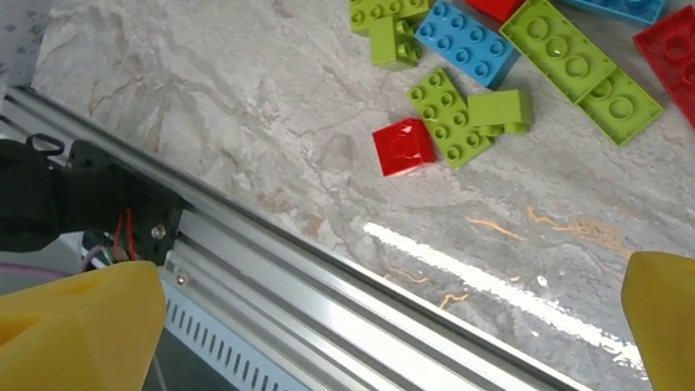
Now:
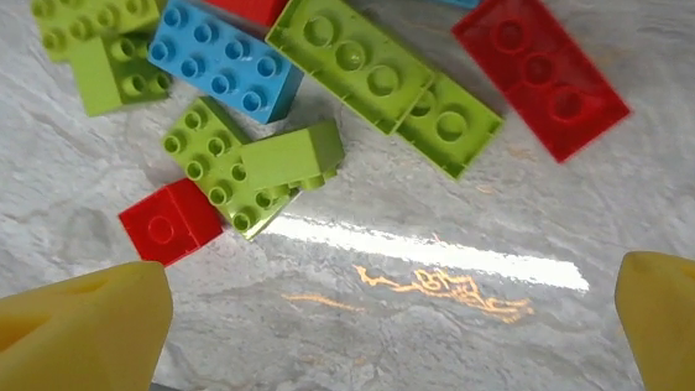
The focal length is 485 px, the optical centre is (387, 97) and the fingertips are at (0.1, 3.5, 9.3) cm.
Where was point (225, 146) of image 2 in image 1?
[452, 100]
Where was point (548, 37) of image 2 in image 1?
out of view
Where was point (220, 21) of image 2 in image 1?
[469, 16]
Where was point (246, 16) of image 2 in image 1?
[489, 13]
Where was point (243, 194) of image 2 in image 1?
[457, 135]
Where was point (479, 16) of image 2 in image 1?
[655, 31]
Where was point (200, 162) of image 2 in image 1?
[433, 109]
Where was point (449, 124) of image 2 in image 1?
[619, 107]
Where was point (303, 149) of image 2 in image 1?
[512, 102]
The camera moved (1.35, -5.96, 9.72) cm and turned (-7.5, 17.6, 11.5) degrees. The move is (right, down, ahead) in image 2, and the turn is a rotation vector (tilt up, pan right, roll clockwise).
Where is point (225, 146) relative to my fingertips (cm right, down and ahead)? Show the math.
Same point in image 1: (452, 100)
Lens distortion: small
Corrected for the turn = (452, 100) rotated by (7.5, -17.6, -11.5) degrees = (295, 38)
Disparity in y = 38 - 146 = -108 px
Pixels from centre = 38 - 97 = -59 px
Depth = (focal length * move down - pixels from centre * move ahead) / disparity = (485 * (-5.96) - (-59) * 9.72) / (-108) = (-2890.6 - (-573.48)) / (-108) = -2317.12 / (-108) = 21.5 cm
Right of the camera = (x - centre x) * depth / focal length = (225 - 387) * 21.5 / 485 = -7.2 cm
Down from the camera = (y - centre y) * depth / focal length = (146 - 97) * 21.5 / 485 = 2.2 cm
From the fingertips = (right, down, depth) - fingertips = (-7.2, 2.2, 21.5) - (0.1, 3.5, 9.3) = (-7.3, -1.3, 12.2) cm
Would closing now pinch that exact spot? no
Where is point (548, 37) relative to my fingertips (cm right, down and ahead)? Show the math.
Same point in image 1: out of view, so can't triangulate
Depth ~ 17.5 cm
Right of the camera = (x - centre x) * depth / focal length = (548 - 387) * 17.5 / 485 = 5.8 cm
Down from the camera = (y - centre y) * depth / focal length = (37 - 97) * 17.5 / 485 = -2.2 cm
From the fingertips = (right, down, depth) - fingertips = (5.8, -2.2, 17.5) - (0.1, 3.5, 9.3) = (5.7, -5.7, 8.2) cm
Would closing now pinch that exact spot? no
